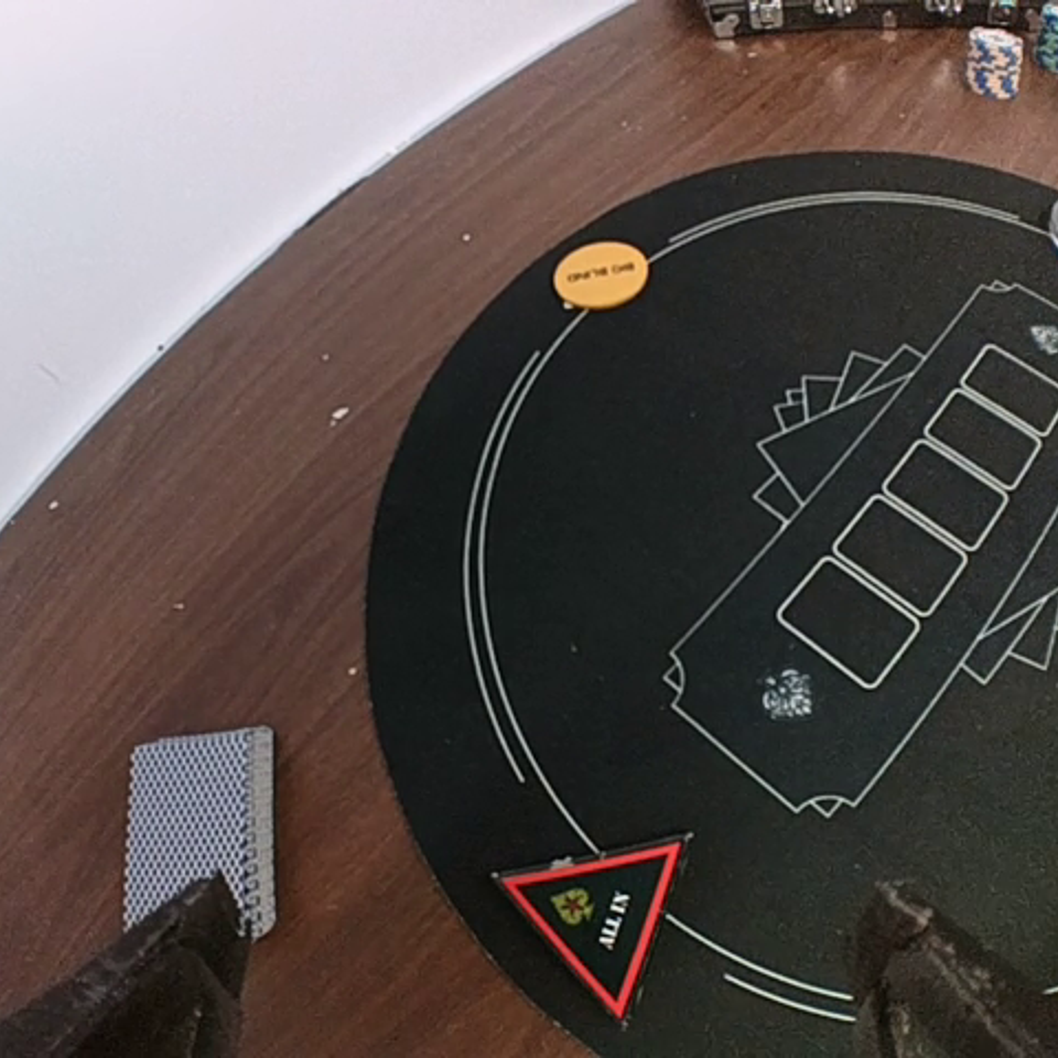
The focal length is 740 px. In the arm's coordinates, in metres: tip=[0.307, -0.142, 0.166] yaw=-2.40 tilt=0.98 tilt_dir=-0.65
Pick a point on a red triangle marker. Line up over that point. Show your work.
Red triangle marker: pixel (594, 909)
Spot straight below the gripper: (659, 938)
Gap right in the picture ≈ -0.020 m
Gap up in the picture ≈ 0.010 m
Picture right, in the arm's axes = (cos(yaw), sin(yaw)) = (cos(-2.40), sin(-2.40)) = (-0.737, -0.675)
Picture up, in the arm's axes = (-sin(yaw), cos(yaw)) = (0.675, -0.737)
Move = gap right × picture right + gap up × picture up = -0.020 × (-0.737, -0.675) + 0.010 × (0.675, -0.737) = (0.021, 0.006) m
Target = tip + move = (0.307, -0.142) + (0.021, 0.006) = (0.328, -0.136) m
Length of the move = √(0.021² + 0.006²) = 0.022 m
Lined up already (within 0.02 m)? 0.022 ≥ 0.02, so no
